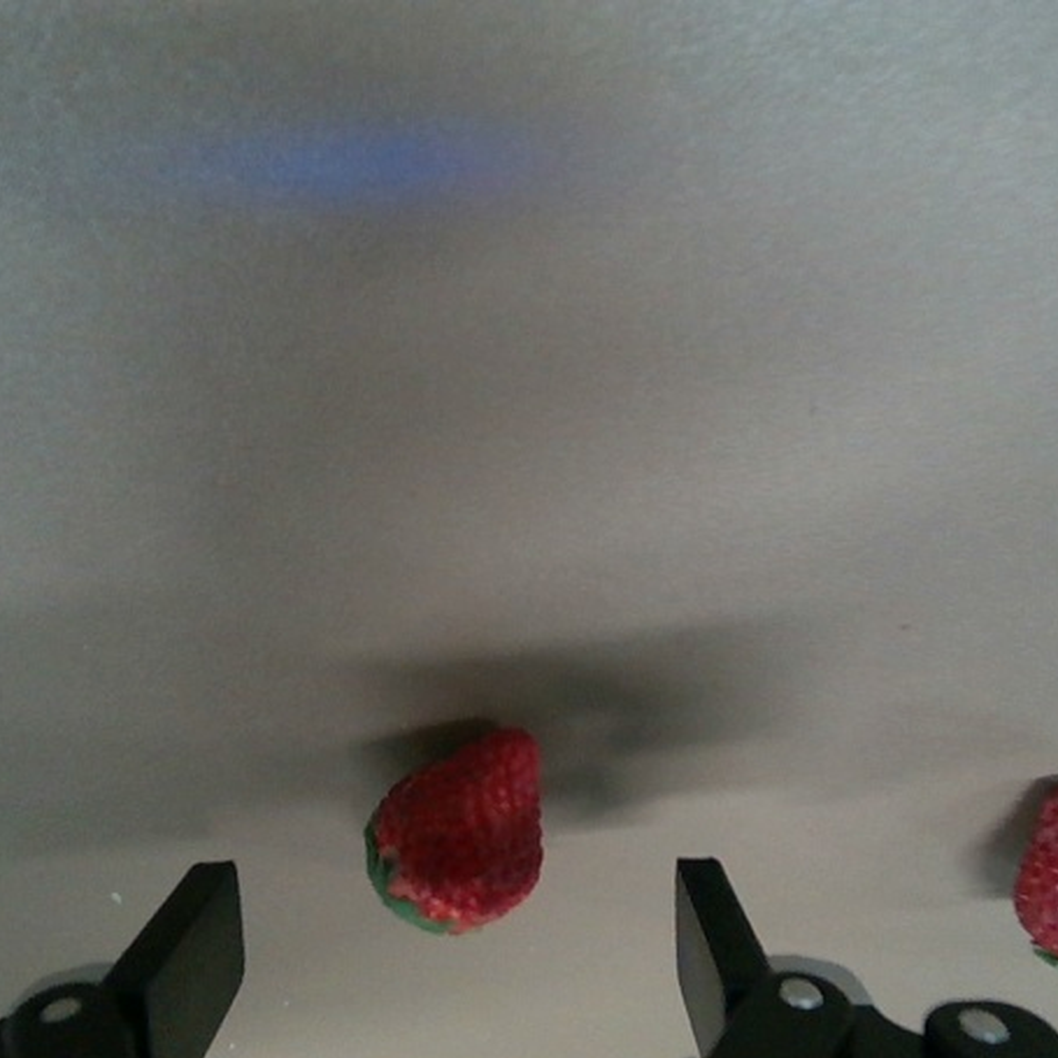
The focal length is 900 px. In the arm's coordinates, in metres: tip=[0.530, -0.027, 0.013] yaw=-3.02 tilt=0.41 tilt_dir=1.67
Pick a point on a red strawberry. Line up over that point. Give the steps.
Red strawberry: at (459, 828)
Where the gripper would land: (458, 889)
Error right in the image ≈ 0.001 m
Error up in the image ≈ 0.016 m
Image right, in the arm's axes = (cos(yaw), sin(yaw)) = (cos(-3.02), sin(-3.02)) = (-0.993, -0.121)
Image up, in the arm's axes = (-sin(yaw), cos(yaw)) = (0.121, -0.993)
Move = error right × image right + error up × image up = 0.001 × (-0.993, -0.121) + 0.016 × (0.121, -0.993) = (0.001, -0.016) m
Goal = tip + move = (0.530, -0.027) + (0.001, -0.016) = (0.531, -0.043) m
Distance to move = √(0.001² + (-0.016)²) = 0.016 m
Lined up already (within 0.02 m)? 0.016 < 0.02, so yes
